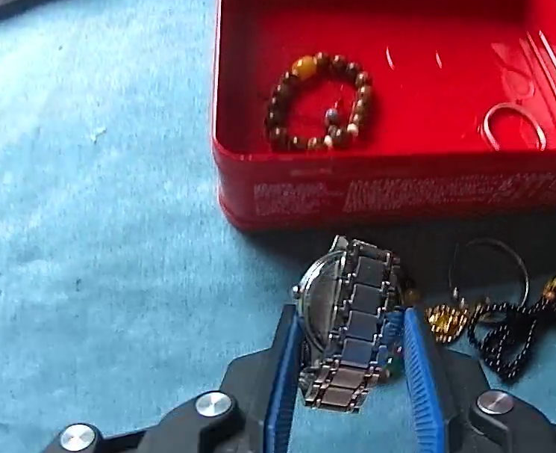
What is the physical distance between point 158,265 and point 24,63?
0.203m

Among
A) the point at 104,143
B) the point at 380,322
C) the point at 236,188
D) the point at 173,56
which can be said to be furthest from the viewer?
the point at 173,56

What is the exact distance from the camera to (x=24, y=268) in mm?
234

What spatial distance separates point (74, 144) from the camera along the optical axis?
267 mm

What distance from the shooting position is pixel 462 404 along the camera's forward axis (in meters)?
0.079

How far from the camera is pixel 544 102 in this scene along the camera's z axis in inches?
11.46

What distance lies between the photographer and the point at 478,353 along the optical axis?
217 mm

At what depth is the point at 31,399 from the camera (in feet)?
0.670

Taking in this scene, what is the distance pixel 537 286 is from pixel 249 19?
0.877ft

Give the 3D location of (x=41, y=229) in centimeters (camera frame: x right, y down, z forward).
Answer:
(-14.0, 0.3, 24.4)

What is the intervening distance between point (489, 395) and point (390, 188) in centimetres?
14.3

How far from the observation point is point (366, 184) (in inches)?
8.15

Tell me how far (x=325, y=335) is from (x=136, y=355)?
0.139 meters

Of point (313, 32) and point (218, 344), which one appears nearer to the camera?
point (218, 344)

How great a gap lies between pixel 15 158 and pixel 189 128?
0.396 feet

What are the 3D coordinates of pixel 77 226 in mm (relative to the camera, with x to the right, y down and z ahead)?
(-115, 2, 244)

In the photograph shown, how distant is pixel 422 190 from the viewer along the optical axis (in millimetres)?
215

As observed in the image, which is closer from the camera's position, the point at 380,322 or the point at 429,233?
the point at 380,322

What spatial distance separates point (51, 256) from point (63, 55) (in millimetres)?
157

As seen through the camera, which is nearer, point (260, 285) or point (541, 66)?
point (260, 285)

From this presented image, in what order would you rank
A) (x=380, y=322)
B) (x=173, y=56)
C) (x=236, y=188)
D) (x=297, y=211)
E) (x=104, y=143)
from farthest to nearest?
1. (x=173, y=56)
2. (x=104, y=143)
3. (x=297, y=211)
4. (x=236, y=188)
5. (x=380, y=322)

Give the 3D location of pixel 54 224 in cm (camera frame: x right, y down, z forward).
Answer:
(-13.1, 0.1, 24.5)

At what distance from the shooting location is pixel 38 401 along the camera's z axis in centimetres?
20.4
